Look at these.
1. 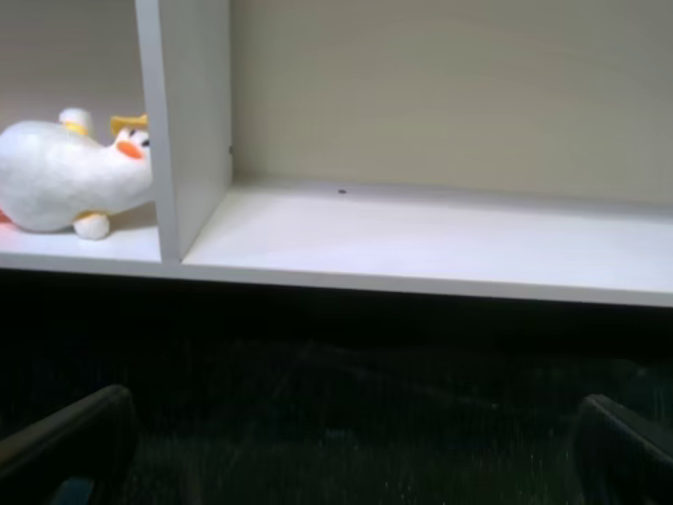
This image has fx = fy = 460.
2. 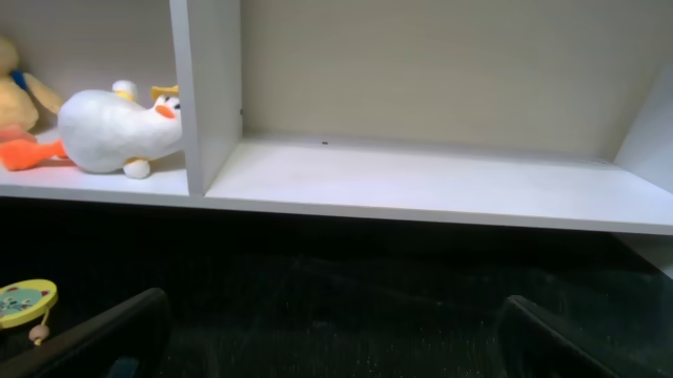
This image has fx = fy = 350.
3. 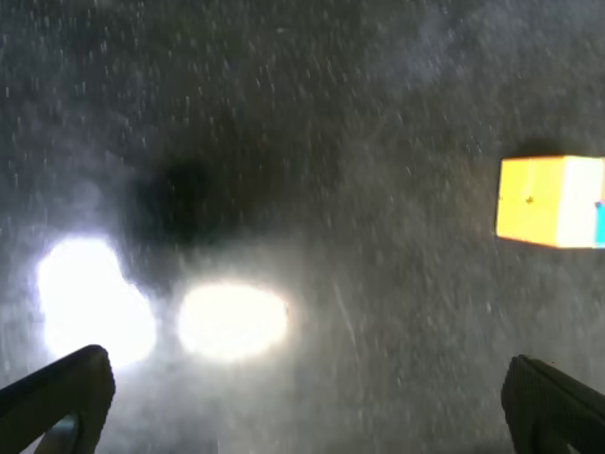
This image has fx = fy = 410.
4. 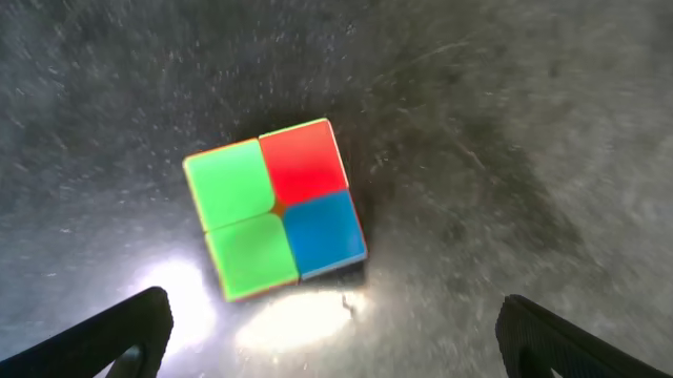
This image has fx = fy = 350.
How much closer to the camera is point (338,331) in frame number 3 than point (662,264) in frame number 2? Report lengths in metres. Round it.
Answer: 0.16 m.
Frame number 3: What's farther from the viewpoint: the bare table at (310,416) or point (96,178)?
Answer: The bare table at (310,416).
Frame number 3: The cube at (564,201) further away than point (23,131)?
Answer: Yes.
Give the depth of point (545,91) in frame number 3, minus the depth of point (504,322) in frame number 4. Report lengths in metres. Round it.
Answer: 0.17 m.
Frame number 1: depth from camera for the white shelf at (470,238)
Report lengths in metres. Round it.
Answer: 0.38 m.
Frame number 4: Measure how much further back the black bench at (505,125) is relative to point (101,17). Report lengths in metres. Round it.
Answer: 0.03 m.
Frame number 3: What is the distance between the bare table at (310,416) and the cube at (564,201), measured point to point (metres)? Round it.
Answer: 0.19 m.
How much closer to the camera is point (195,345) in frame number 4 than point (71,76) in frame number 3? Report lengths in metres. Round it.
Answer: 0.03 m.
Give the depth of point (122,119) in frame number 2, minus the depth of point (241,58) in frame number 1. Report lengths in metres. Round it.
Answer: -0.13 m.
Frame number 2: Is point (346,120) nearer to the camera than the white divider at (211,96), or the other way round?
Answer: The white divider at (211,96).
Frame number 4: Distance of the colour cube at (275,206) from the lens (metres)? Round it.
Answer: 0.12 m.
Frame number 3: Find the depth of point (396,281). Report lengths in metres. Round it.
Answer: 0.25 m.
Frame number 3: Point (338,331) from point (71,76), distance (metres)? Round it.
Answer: 0.19 m.
